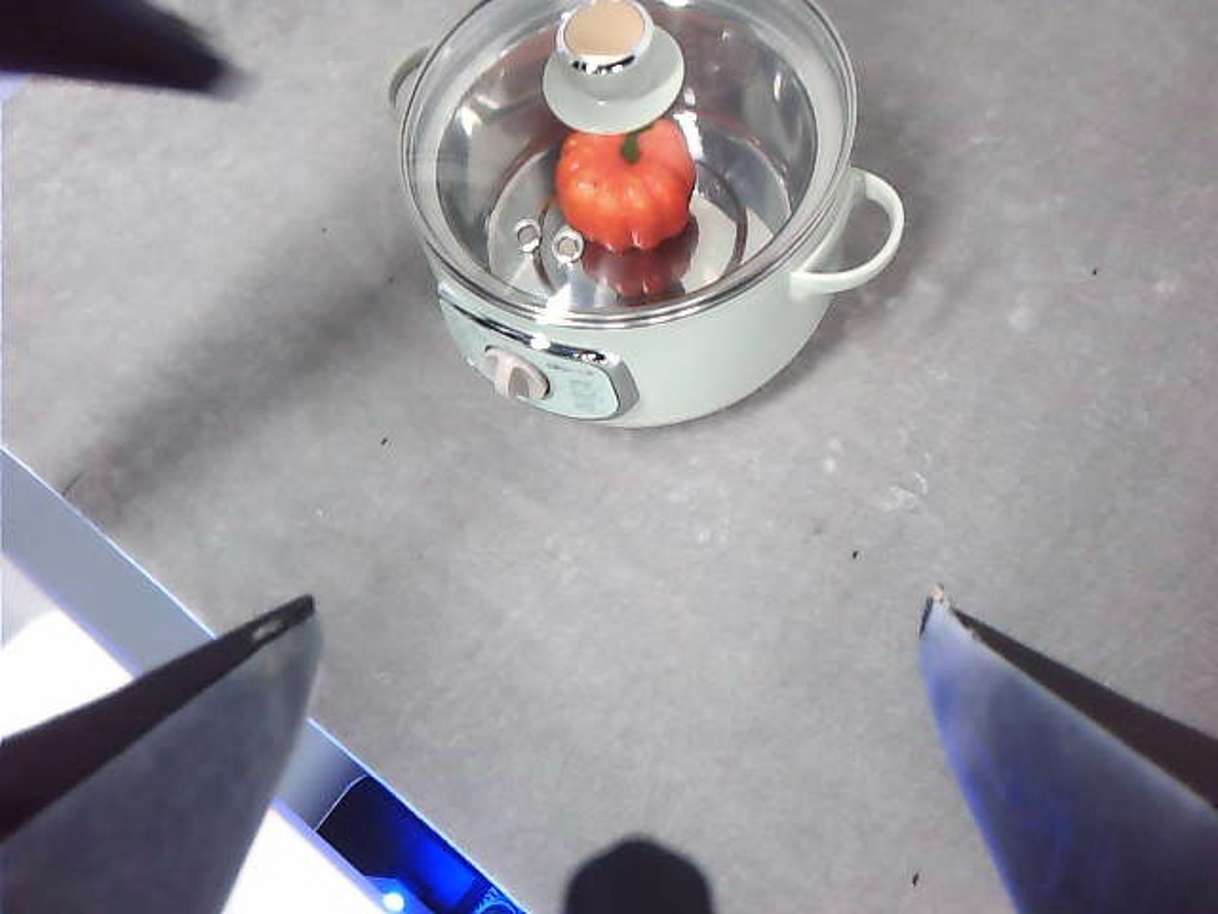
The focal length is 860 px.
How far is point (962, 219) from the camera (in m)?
0.56
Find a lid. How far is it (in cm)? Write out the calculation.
Position in the image: (619, 160)
Opposite edges: (402, 162), (847, 162)
Size in pixels = 847 − 402 = 445 px
Actual size ≈ 23.4 cm
Depth = focal length × actual size / size in pixels = 860 × 23.4 / 445 = 45.2 cm
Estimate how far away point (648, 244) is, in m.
0.51
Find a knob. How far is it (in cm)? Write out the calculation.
Position in the image: (518, 379)
Opposite edges: (486, 363), (547, 394)
Size in pixels = √((547 − 486)² + (394 − 363)²) = 68 px
Actual size ≈ 3.8 cm
Depth = focal length × actual size / size in pixels = 860 × 3.8 / 68 = 48.1 cm
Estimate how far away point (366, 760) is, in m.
0.48
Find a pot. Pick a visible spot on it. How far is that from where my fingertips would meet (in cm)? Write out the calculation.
Where the fingertips would meet: at (623, 619), depth ≈ 13.4 cm
Pot: at (615, 337), depth ≈ 41.7 cm
Ahead = object depth − fingertip depth = 41.7 − 13.4 = 28.3 cm
Right of the fingertips ≈ -0.4 cm
Down from the fingertips ≈ -8.2 cm
Straight-line distance = √(ahead² + right² + down²) = √(28.3² + (-0.4)² + (-8.2)²) = 29.5 cm
